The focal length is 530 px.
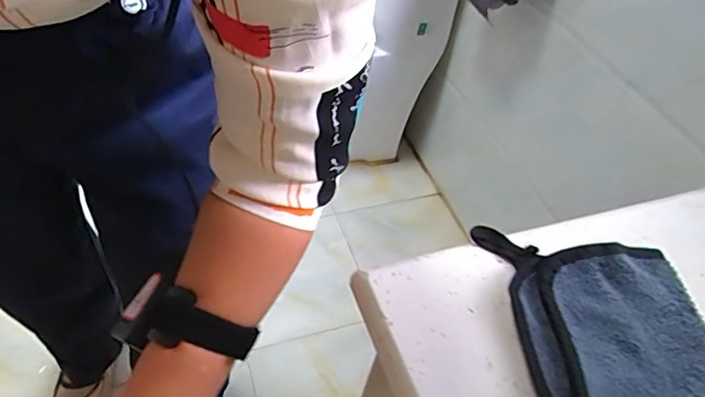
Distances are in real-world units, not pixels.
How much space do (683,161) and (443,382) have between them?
60.2 cm

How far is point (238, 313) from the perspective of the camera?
12.84 inches

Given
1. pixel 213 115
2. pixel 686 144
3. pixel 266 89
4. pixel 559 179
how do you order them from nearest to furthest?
1. pixel 266 89
2. pixel 213 115
3. pixel 686 144
4. pixel 559 179

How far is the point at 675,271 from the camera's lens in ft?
1.165

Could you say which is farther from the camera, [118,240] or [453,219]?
[453,219]

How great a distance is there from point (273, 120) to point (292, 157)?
0.030 m

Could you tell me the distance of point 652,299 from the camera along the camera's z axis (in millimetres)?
340

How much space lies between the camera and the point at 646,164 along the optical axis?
79.4 cm

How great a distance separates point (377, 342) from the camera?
0.318 meters

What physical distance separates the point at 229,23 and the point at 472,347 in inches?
8.71

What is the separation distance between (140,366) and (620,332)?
11.35 inches

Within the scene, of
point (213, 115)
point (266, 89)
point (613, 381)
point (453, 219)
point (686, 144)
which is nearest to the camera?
point (266, 89)

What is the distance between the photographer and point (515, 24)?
3.136 feet

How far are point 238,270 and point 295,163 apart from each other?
2.95 inches

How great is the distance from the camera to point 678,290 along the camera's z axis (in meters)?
0.346

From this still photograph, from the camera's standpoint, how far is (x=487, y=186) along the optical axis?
1.184 m

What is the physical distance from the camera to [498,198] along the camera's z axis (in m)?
1.165

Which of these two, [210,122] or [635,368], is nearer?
[635,368]

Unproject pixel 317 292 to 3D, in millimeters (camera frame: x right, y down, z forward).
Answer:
(-75, 196, 1107)

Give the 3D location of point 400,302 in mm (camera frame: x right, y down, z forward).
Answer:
(28, 63, 325)

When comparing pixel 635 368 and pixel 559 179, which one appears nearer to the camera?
pixel 635 368

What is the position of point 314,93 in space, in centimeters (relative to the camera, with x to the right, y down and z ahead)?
(-2.1, -5.5, 27.8)

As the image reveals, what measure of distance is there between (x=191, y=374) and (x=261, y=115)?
0.528ft
